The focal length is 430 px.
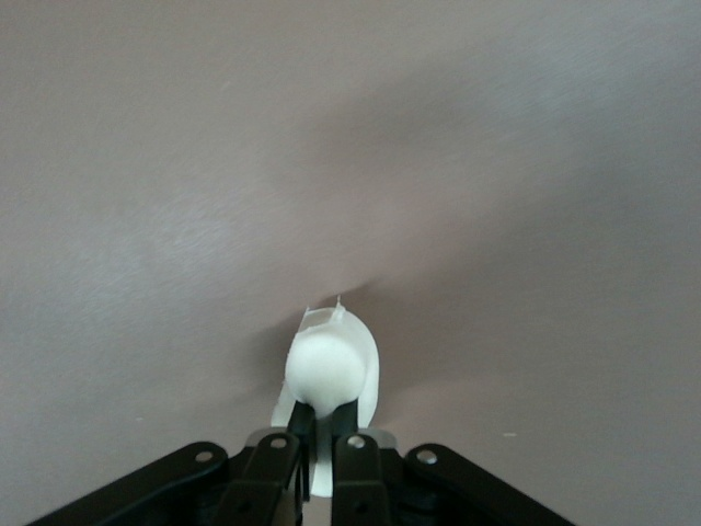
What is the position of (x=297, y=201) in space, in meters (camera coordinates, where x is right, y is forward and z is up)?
(-0.022, 0.166, 0.026)

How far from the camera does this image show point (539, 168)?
0.536ft

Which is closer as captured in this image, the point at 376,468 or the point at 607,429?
the point at 376,468

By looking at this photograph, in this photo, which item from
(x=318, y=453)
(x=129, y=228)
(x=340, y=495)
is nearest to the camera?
(x=340, y=495)

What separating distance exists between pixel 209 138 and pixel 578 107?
14.1 centimetres

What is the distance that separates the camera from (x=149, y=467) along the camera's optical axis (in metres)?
0.105

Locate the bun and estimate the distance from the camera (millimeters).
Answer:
(326, 365), 142 millimeters

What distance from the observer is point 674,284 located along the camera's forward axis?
172 mm

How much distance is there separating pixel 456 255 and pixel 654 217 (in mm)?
80

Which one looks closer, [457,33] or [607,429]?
[457,33]

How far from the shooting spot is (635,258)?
170 mm

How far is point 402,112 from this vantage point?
160mm

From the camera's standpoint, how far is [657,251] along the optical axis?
0.169 meters

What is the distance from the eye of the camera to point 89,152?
16.2 cm

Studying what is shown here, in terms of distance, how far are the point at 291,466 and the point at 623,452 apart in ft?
0.521

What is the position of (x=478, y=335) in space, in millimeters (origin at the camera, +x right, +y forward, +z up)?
(51, 176, -28)

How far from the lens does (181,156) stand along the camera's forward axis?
16.2 cm

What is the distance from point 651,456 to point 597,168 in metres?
0.129
